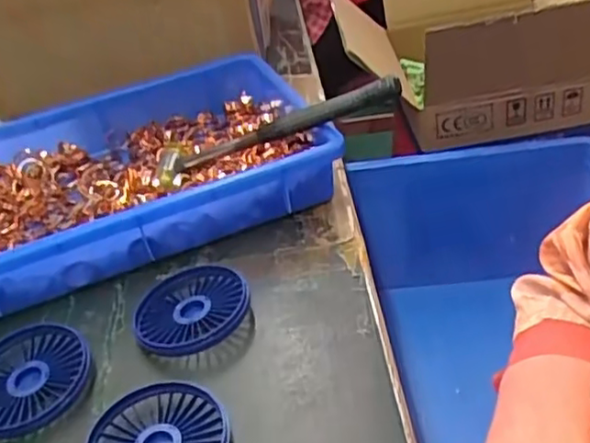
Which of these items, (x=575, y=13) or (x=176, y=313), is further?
(x=575, y=13)

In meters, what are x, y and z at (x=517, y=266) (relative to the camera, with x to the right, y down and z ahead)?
(0.337, 0.067, 0.984)

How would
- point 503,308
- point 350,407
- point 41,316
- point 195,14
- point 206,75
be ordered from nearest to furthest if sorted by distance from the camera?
point 350,407, point 41,316, point 206,75, point 195,14, point 503,308

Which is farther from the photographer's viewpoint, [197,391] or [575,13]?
[575,13]

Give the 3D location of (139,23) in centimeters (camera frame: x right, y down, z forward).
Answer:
(-18.5, -23.5, 77.3)

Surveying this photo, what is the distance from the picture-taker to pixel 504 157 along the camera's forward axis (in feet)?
2.916

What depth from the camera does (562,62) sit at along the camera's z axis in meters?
0.897

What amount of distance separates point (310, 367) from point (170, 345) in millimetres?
101

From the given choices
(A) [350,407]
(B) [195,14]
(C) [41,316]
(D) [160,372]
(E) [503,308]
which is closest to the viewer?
(A) [350,407]

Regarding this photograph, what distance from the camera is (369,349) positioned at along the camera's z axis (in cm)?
44.4

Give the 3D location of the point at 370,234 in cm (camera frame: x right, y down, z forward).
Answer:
(11.0, 1.9, 95.0)

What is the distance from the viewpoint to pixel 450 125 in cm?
94.3

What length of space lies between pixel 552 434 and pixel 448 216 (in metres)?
0.696

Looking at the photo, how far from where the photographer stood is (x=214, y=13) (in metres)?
0.768

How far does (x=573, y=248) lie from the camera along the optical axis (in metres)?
0.332

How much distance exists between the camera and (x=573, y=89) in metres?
0.935

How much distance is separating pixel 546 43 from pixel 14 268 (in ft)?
2.373

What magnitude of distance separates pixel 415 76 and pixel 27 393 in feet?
3.089

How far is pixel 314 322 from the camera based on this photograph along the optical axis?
47.0cm

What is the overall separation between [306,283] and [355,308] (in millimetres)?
48

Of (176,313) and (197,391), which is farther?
(176,313)

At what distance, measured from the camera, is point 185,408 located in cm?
41.5

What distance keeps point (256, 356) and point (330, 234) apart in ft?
0.428
